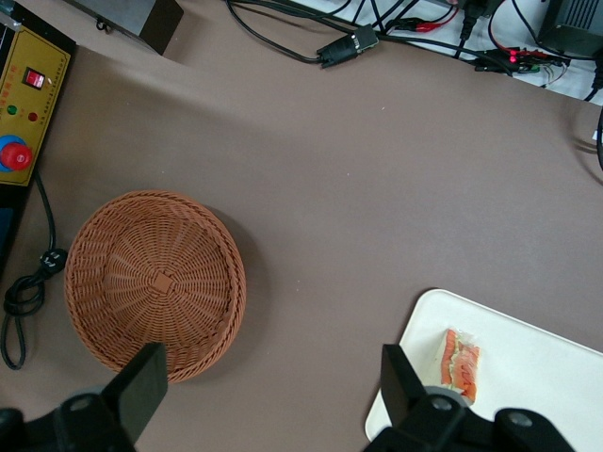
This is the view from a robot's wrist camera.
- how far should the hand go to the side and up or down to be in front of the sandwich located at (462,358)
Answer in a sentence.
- Go 9.2 inches right and 7.0 inches down.
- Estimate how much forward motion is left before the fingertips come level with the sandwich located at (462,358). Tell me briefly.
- 12.3 inches from the fingertips.
